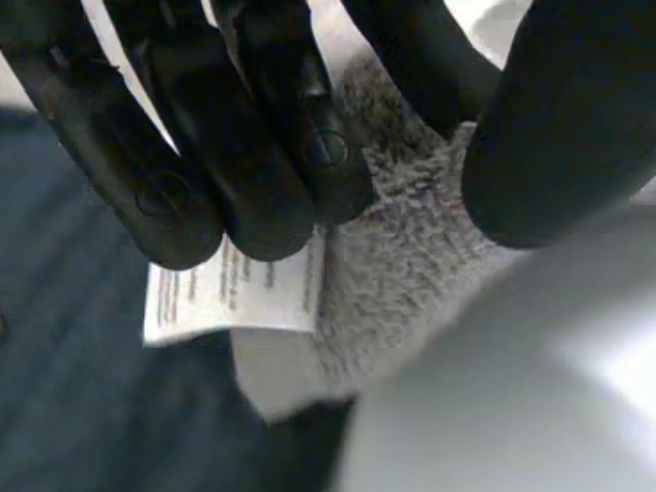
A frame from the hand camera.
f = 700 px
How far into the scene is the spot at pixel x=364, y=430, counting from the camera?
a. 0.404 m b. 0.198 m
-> b
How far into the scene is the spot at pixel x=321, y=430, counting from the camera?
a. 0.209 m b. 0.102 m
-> a
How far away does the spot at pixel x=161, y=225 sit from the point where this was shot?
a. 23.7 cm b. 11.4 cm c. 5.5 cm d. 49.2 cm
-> b
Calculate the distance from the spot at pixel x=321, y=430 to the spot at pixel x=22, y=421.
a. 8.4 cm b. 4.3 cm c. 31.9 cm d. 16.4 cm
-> a
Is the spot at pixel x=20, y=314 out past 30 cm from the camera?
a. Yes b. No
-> b
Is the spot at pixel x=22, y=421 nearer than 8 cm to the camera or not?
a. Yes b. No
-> b
